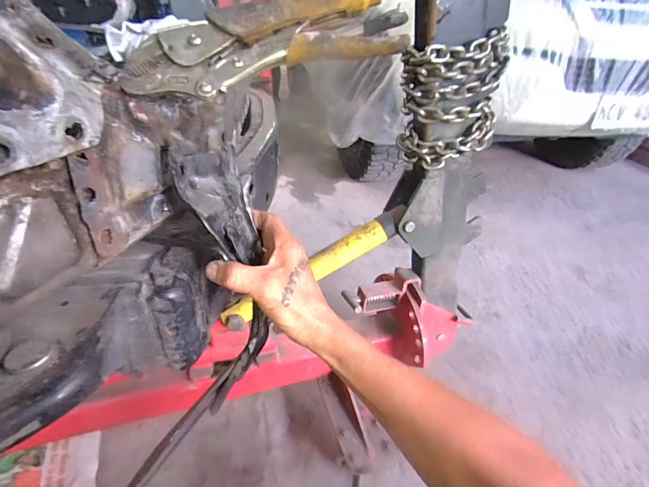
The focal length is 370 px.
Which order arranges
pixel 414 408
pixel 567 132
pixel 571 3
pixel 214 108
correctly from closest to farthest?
pixel 414 408
pixel 214 108
pixel 571 3
pixel 567 132

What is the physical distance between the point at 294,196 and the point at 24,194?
5.770 ft

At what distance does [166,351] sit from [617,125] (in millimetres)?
1849

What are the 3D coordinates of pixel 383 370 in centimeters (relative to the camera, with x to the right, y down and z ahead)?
(5.1, 11.1, 32.1)

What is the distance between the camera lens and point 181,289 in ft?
1.076

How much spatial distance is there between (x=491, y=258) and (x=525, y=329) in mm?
380

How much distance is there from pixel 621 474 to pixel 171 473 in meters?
1.050

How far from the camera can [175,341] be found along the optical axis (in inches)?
13.43

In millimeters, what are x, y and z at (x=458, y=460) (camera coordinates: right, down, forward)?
(105, 170, 289)

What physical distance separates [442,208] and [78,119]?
2.335 feet

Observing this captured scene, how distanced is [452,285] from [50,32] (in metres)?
0.896

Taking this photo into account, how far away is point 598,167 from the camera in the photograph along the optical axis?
2268 mm

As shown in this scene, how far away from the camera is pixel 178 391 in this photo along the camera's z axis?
2.637ft

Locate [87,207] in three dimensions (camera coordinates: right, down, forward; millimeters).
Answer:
(-171, -26, 265)

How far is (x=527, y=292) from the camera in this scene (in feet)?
4.526

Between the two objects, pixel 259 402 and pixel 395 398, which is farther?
pixel 259 402

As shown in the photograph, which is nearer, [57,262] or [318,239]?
[57,262]

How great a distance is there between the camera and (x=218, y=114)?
0.432 m

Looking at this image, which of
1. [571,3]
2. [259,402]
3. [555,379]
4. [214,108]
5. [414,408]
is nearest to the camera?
[414,408]

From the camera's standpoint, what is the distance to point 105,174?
0.274 m

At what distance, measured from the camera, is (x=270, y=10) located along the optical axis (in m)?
0.260

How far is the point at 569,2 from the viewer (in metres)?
1.306

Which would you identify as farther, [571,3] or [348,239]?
[571,3]
